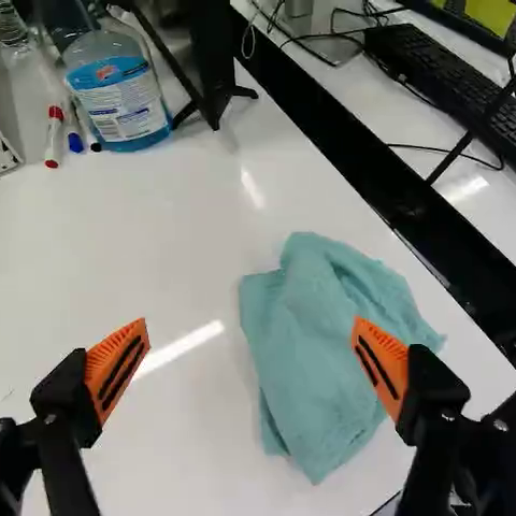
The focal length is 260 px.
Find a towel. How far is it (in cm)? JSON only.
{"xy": [326, 356], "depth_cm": 22.9}
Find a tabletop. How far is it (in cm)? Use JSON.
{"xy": [143, 235], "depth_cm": 32.9}
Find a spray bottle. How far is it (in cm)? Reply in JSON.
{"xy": [117, 91], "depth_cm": 30.7}
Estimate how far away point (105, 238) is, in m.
0.328
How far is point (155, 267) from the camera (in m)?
0.312
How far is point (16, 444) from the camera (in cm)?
10.0
